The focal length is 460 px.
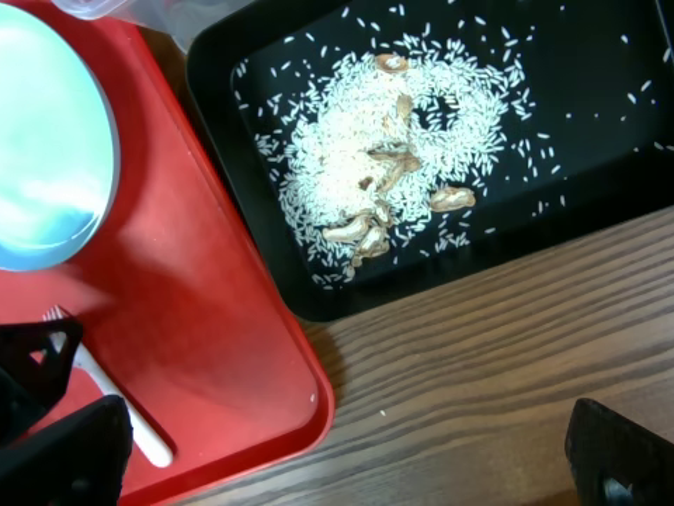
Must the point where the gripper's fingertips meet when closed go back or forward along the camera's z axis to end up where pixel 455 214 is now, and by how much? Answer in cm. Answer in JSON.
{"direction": "forward", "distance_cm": 19.6}

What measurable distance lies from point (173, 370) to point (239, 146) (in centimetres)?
18.4

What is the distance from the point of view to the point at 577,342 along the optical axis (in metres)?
0.294

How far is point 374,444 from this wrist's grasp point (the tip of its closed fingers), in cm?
27.0

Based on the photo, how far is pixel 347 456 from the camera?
34.7cm

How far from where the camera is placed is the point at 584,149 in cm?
26.8

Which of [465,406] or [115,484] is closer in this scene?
[115,484]

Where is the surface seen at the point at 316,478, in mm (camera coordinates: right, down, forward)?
(-16, 177, 357)

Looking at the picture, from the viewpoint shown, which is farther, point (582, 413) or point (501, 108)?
point (501, 108)

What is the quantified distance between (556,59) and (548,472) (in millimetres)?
275

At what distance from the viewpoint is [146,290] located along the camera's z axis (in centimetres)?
34.9

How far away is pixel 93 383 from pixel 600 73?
0.429 metres

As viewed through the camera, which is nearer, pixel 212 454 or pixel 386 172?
pixel 386 172

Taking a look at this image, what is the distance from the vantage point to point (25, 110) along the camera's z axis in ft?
1.092

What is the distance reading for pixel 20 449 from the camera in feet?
0.228

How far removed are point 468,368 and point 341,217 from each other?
136 millimetres

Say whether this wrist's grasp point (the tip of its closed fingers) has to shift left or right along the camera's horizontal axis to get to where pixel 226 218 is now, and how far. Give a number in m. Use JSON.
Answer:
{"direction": "left", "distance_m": 0.080}

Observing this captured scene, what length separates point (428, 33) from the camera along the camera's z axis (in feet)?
0.889

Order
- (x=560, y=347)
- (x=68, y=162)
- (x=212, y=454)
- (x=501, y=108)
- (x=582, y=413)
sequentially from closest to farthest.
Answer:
(x=582, y=413) < (x=501, y=108) < (x=560, y=347) < (x=68, y=162) < (x=212, y=454)

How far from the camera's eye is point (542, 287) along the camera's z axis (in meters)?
0.292

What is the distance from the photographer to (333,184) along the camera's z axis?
299 mm

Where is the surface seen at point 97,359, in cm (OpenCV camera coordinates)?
(-19.4, 8.6, 37.2)

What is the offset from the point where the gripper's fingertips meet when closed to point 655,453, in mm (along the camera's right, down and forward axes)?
(47, -4, -26)

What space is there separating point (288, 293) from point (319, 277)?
0.029m

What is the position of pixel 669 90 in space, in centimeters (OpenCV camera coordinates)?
(19.0, -9.3, 25.3)

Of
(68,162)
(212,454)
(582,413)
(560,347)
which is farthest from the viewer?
(212,454)

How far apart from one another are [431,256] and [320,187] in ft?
0.283
